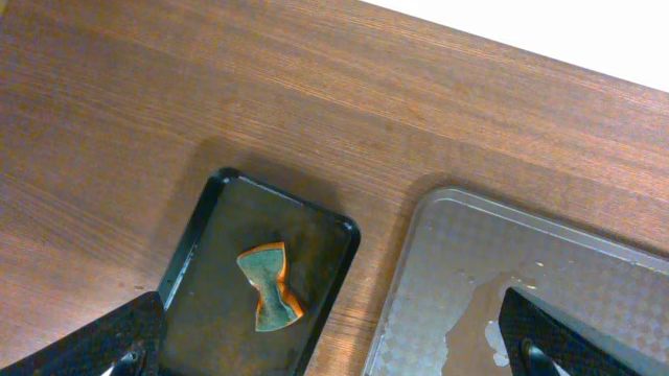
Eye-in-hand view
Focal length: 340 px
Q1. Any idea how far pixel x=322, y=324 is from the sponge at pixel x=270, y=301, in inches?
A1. 3 in

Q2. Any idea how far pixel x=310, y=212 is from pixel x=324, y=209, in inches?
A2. 1 in

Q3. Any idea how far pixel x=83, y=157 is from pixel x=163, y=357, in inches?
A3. 11 in

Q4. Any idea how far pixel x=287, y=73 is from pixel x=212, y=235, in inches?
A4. 9 in

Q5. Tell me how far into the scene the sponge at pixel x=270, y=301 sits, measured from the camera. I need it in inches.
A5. 15 in

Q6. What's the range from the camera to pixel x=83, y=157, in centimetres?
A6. 43 cm

